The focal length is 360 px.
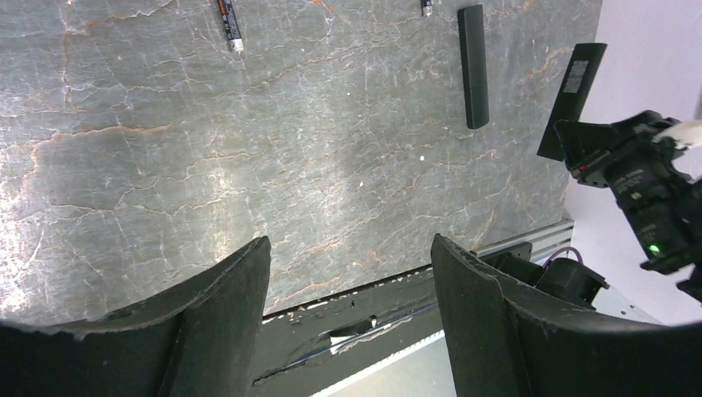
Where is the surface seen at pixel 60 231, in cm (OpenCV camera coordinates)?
(-20.0, 2.2, 23.7)

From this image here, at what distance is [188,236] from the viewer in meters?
0.290

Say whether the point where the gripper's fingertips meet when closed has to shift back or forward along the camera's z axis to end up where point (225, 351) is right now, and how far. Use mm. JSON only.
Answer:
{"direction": "back", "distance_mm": 53}

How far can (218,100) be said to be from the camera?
0.925 ft

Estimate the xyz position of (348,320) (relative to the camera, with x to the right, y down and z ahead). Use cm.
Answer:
(-1.0, 14.5, 42.4)

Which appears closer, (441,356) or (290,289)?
(290,289)

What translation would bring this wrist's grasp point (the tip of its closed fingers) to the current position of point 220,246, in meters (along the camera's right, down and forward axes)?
(-0.116, 0.022, 0.159)

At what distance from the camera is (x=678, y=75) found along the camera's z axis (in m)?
0.629

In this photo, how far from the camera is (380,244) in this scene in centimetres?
43.1

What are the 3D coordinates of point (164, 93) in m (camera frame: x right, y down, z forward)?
(-0.140, -0.076, 0.258)

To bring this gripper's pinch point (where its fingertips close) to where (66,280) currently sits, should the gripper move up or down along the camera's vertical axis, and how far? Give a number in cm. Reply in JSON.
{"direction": "down", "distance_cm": 3.8}

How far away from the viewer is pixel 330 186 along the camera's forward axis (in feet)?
1.203

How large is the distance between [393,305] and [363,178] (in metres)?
0.185

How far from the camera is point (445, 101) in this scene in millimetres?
448

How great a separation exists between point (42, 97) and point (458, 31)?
41.1cm

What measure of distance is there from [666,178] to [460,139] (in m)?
0.222

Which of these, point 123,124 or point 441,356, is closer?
point 123,124

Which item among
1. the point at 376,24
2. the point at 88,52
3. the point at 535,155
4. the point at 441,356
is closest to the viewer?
the point at 88,52

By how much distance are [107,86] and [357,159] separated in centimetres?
22.4

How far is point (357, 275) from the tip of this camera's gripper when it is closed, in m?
0.279

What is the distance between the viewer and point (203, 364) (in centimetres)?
8.2

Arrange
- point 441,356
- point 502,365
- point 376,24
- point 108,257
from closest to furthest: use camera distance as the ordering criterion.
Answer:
point 502,365 < point 108,257 < point 376,24 < point 441,356

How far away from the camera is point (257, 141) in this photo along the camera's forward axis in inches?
12.18

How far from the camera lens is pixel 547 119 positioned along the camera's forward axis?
62.5 cm

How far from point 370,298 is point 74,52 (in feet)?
1.191

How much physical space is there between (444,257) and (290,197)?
0.233 meters

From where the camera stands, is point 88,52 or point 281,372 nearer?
point 88,52
